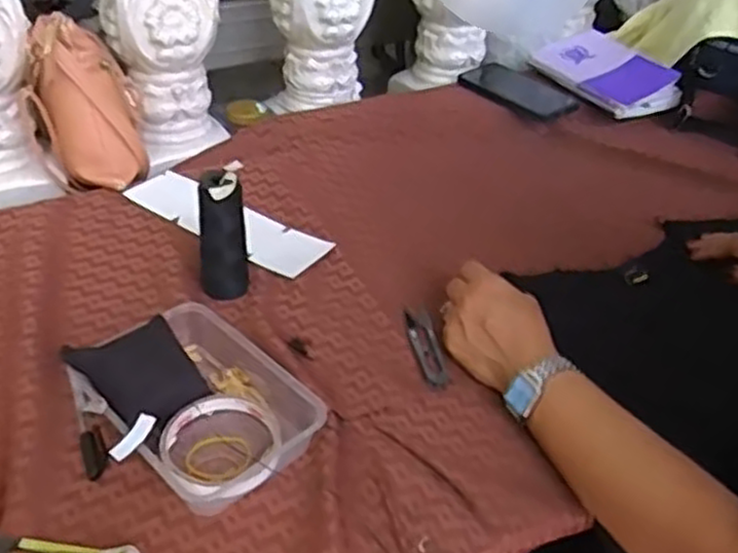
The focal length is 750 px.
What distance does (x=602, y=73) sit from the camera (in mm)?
1000

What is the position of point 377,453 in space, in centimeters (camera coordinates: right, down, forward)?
(0.6, 12.9, 54.8)

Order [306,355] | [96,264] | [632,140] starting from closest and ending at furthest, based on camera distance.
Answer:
[306,355], [96,264], [632,140]

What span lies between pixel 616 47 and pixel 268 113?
1.615 feet

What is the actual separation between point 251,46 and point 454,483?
3.023ft

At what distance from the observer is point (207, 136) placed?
916 millimetres

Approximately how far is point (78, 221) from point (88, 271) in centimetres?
7.6

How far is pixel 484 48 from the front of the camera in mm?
1054

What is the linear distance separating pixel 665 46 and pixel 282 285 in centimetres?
63.9

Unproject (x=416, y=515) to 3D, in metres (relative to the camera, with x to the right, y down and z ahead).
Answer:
(0.032, 0.162, 0.508)

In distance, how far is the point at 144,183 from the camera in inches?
31.52

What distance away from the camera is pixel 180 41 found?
81.9 cm

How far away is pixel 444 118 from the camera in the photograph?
93.4 centimetres

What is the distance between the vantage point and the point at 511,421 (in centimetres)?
58.2

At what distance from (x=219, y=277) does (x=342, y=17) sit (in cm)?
40.5

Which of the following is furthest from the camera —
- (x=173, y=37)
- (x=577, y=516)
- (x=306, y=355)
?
(x=173, y=37)

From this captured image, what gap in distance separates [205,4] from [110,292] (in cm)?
34.3

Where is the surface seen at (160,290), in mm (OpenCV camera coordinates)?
(-188, 13, 677)

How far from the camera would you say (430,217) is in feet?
2.698

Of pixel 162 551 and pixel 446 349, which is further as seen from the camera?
pixel 446 349

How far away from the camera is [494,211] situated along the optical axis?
0.825 m

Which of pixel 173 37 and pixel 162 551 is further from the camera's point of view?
pixel 173 37

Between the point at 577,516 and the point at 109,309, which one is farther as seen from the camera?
the point at 109,309
